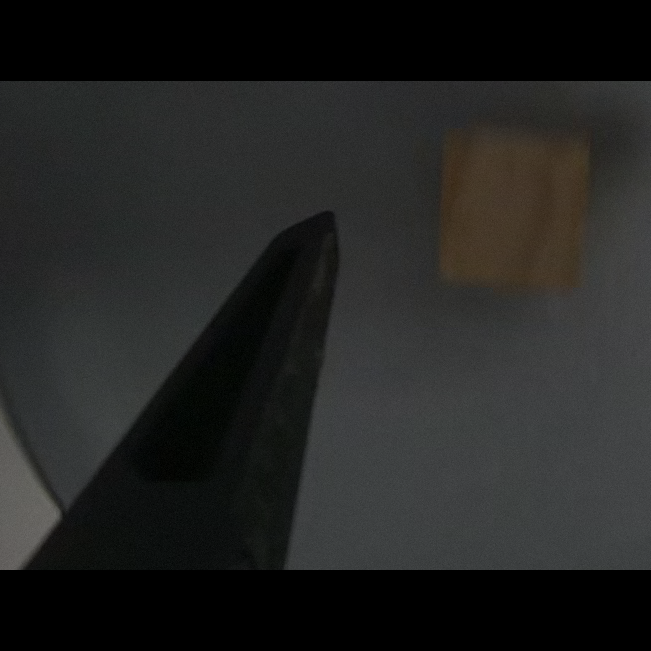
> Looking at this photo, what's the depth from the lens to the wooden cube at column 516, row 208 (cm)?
~15.3 cm
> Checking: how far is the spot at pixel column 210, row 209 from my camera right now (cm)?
~19.3 cm
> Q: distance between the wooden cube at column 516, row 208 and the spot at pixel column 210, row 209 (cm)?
~7.5 cm
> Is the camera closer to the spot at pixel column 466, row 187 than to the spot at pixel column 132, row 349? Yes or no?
Yes
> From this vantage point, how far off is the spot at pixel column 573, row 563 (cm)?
~20.5 cm
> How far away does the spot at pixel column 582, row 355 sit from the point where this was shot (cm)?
~18.6 cm
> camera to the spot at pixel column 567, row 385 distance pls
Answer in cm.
~19.0 cm
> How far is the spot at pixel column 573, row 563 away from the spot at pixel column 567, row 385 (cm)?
~4.9 cm
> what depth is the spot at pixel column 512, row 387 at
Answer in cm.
~19.4 cm
